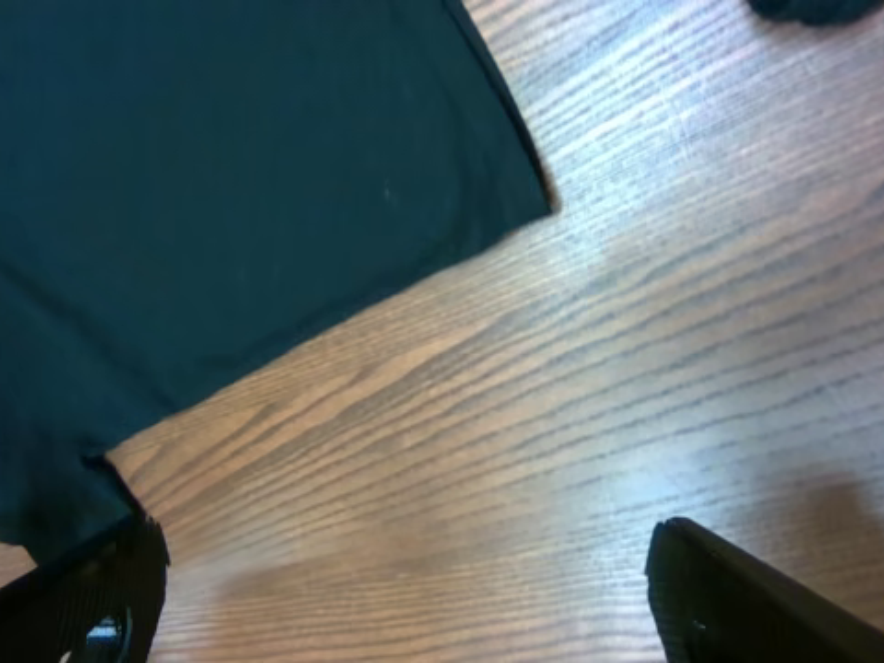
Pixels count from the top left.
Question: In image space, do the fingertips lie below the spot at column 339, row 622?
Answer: No.

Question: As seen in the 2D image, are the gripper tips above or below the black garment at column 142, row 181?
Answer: The gripper tips appear below the black garment at column 142, row 181 in the 2D image.

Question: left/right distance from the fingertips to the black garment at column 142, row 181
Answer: Approximately 15.8 cm to the left.

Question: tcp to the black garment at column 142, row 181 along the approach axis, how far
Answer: About 28.5 cm, forward only.

